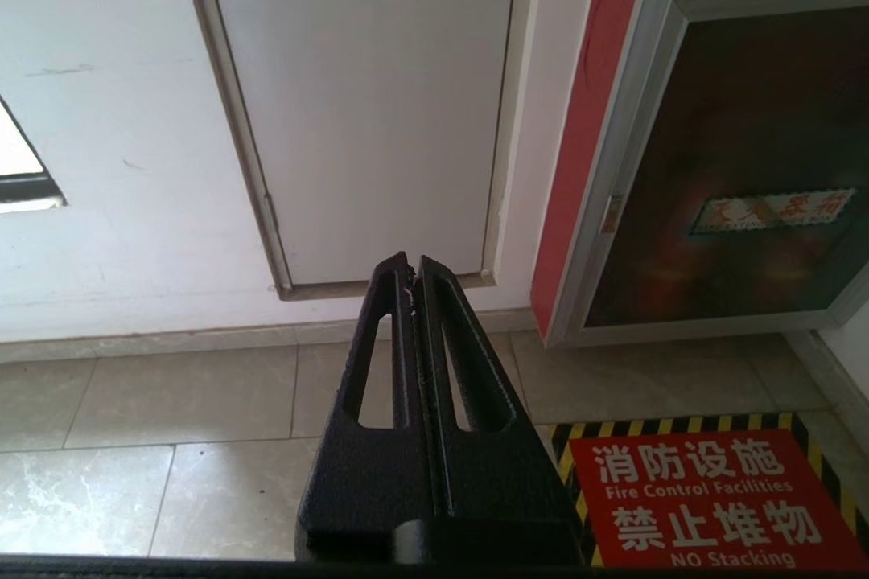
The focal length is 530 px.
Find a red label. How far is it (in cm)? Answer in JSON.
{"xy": [706, 499], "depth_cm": 115.4}
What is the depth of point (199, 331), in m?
1.496
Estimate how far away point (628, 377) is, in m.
1.367
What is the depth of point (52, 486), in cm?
130.2
